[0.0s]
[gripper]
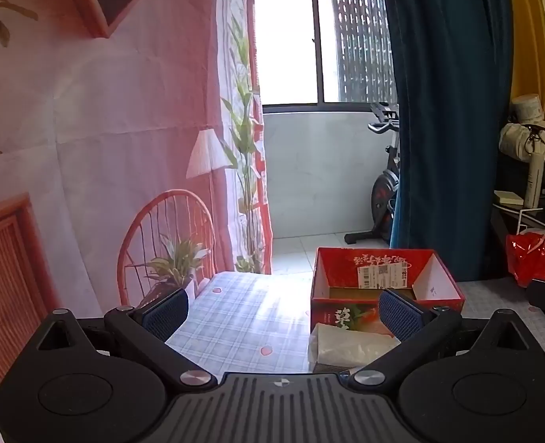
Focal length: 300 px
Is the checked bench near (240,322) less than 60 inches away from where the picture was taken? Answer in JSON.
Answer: {"result": true}
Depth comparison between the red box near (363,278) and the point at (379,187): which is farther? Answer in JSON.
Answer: {"result": "point at (379,187)"}
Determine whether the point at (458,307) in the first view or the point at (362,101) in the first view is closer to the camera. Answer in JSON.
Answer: {"result": "point at (458,307) in the first view"}
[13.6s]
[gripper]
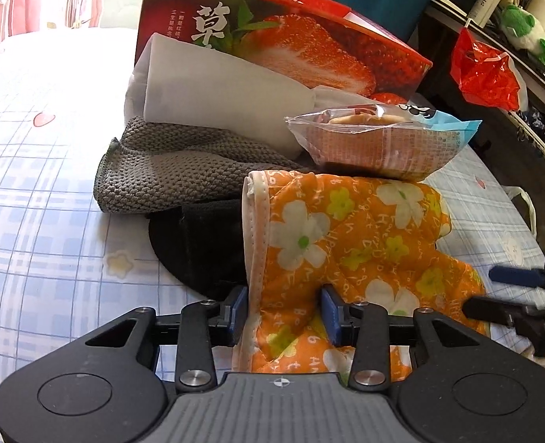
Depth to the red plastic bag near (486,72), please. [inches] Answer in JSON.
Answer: {"result_in": 14.7}
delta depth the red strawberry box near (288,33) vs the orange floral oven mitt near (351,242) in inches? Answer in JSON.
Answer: {"result_in": 2.2}
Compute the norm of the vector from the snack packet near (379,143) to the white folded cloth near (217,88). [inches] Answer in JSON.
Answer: {"result_in": 4.5}
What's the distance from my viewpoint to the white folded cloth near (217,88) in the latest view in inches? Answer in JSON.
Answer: {"result_in": 7.3}
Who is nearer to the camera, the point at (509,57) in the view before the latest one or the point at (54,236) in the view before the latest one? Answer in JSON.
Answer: {"result": "point at (54,236) in the view before the latest one"}
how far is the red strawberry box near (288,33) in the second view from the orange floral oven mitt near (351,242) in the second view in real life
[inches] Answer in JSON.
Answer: {"result_in": 7.4}
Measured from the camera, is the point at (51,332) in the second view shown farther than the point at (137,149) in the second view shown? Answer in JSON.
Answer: {"result": false}
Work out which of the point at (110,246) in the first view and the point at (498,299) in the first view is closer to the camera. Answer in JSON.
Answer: {"result": "point at (110,246) in the first view"}
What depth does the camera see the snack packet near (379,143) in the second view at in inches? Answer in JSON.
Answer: {"result_in": 6.3}
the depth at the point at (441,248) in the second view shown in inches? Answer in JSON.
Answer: {"result_in": 10.5}
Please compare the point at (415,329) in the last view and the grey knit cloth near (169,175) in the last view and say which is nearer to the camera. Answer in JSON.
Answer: {"result": "point at (415,329) in the last view"}
